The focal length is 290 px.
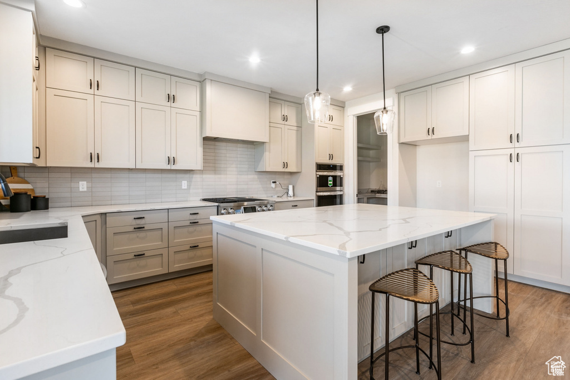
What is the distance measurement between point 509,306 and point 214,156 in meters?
3.69

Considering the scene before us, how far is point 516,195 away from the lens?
3.17 meters

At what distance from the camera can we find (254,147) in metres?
4.53

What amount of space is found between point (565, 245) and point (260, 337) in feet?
10.4

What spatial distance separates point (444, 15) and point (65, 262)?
302 cm

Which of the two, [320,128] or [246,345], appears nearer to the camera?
[246,345]

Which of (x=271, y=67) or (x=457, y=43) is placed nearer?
(x=457, y=43)

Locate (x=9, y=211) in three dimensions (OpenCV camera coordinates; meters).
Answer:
(-2.46, 0.19, 2.58)

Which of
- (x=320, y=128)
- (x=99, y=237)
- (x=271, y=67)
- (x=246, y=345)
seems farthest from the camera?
(x=320, y=128)

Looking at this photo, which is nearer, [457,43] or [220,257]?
[220,257]

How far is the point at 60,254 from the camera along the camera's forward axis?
3.86 feet

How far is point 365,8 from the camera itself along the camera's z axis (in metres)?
2.29

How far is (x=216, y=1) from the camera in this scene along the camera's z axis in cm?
220

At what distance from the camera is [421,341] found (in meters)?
2.04

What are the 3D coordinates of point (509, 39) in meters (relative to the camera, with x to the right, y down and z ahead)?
(2.18, -1.46, 2.81)

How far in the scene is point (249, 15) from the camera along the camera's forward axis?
2.39 meters

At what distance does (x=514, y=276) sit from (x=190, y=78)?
4.48 m

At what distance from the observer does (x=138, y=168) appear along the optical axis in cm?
349

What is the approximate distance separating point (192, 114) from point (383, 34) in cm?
234

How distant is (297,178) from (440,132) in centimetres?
221

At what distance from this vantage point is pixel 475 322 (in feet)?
7.58

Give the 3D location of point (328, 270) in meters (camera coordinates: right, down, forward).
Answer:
(0.20, 0.38, 1.37)

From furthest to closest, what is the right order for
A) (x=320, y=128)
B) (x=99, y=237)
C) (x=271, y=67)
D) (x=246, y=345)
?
(x=320, y=128)
(x=271, y=67)
(x=99, y=237)
(x=246, y=345)
